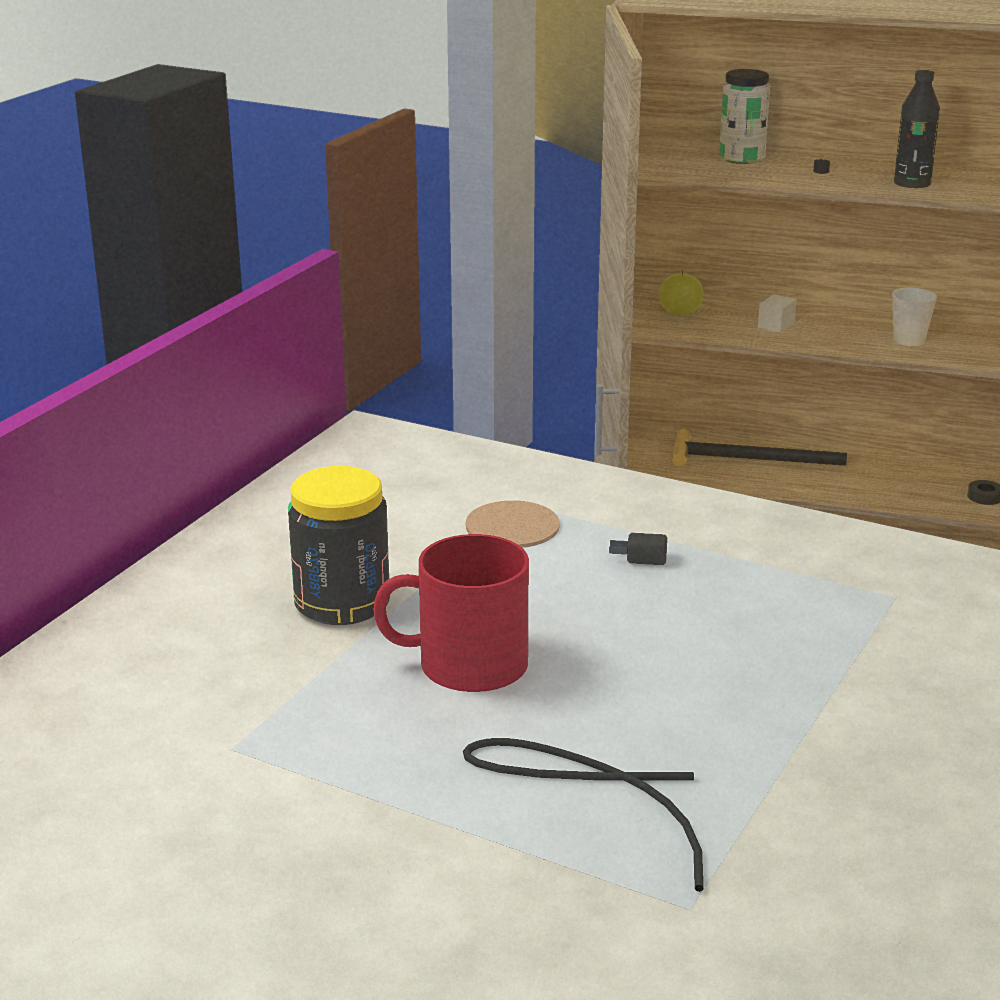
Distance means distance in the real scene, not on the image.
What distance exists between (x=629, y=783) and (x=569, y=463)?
53.6 cm

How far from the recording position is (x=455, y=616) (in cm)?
130.3

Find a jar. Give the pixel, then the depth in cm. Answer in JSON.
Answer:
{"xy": [338, 544], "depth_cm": 138.1}

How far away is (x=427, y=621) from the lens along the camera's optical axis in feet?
4.349

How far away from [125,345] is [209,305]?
23.2cm

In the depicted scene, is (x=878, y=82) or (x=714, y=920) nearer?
(x=714, y=920)

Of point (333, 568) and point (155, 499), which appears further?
point (155, 499)

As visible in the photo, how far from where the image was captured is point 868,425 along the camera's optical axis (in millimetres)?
3160

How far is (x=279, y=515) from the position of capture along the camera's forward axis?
63.05 inches

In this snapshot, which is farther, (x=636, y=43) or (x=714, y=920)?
(x=636, y=43)

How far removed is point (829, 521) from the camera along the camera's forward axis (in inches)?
62.55

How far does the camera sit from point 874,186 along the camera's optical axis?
279.2 cm

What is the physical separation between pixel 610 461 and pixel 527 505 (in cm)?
119.1

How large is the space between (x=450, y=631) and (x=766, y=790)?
272mm

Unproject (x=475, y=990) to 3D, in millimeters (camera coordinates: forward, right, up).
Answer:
(1039, -15, -304)

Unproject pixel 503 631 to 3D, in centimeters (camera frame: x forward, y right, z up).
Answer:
(131.5, 0.3, -10.3)

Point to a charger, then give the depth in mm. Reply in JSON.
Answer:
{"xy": [642, 548], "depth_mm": 1502}

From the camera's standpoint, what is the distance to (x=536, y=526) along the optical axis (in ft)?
5.156

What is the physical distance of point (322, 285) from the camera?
1.742m
